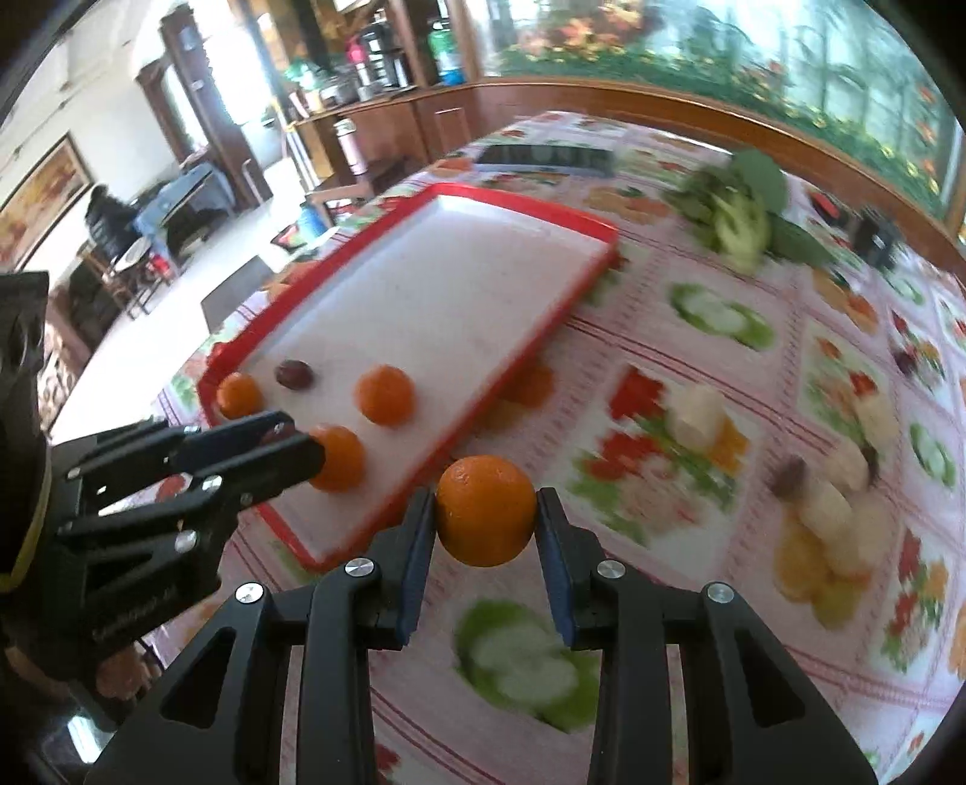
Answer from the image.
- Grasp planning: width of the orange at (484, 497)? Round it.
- Around 3 centimetres.
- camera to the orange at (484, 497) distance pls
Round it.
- Around 10 centimetres.
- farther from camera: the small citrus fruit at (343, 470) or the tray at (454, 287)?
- The tray.
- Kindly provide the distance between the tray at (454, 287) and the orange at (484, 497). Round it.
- Around 20 centimetres.
